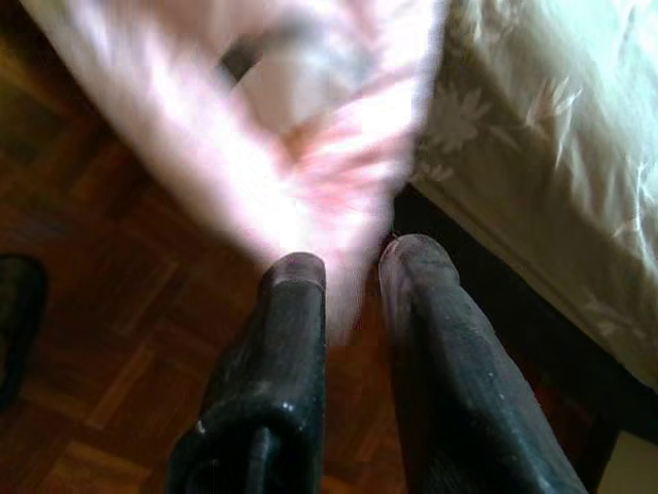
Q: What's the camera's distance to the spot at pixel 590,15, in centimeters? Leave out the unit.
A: 43.1
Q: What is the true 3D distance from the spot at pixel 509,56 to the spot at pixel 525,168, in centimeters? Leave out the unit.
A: 14.1
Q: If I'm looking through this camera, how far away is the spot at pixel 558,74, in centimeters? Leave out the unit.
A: 42.5
